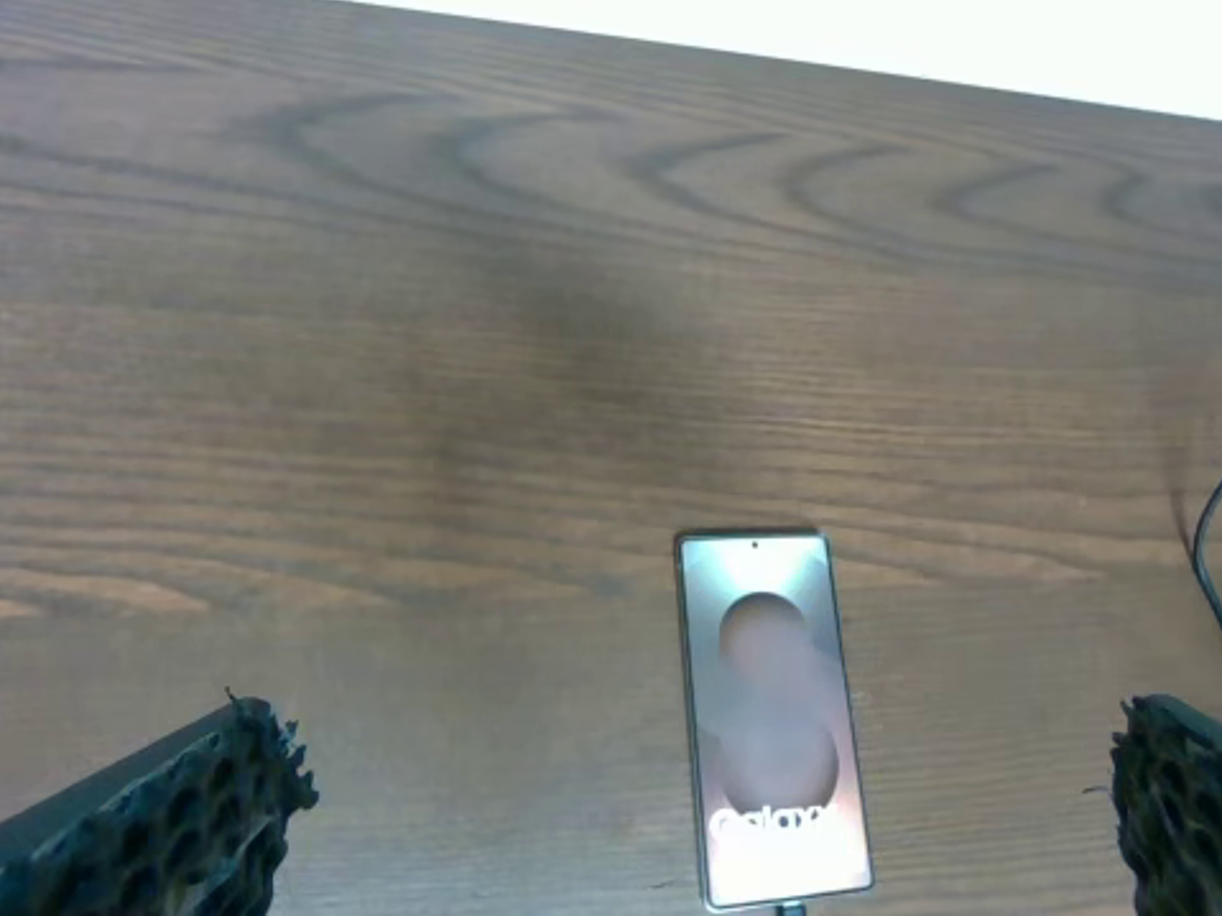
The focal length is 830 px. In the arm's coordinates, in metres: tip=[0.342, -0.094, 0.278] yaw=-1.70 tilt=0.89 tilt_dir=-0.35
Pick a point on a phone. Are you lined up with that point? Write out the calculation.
Phone: pixel (769, 725)
Where the gripper would land if it went straight down: (507, 790)
Offset right in the picture ≈ 0.114 m
Offset up in the picture ≈ 0.029 m
Picture right, in the arm's axes = (cos(yaw), sin(yaw)) = (cos(-1.70), sin(-1.70)) = (-0.129, -0.992)
Picture up, in the arm's axes = (-sin(yaw), cos(yaw)) = (0.992, -0.129)
Move = offset right * picture right + offset up * picture up = 0.114 * (-0.129, -0.992) + 0.029 * (0.992, -0.129) = (0.014, -0.117) m
New position = tip + move = (0.342, -0.094) + (0.014, -0.117) = (0.356, -0.211) m
Length of the move = sqrt(0.014^2 + (-0.117)^2) = 0.118 m
Lined up (within 0.02 m)? 0.118 >= 0.02, so no
